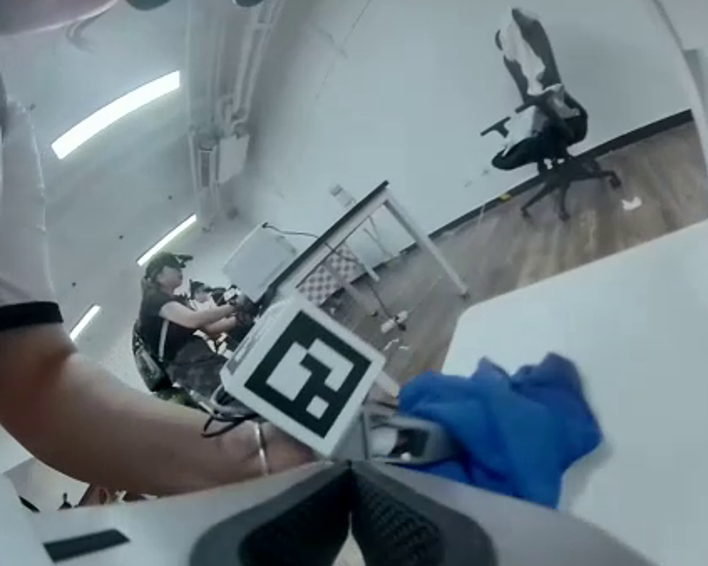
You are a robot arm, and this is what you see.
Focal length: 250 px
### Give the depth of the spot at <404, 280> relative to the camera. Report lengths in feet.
about 8.3 feet

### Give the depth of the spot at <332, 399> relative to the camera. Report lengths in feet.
about 0.4 feet

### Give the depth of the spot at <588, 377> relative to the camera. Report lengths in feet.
about 0.6 feet

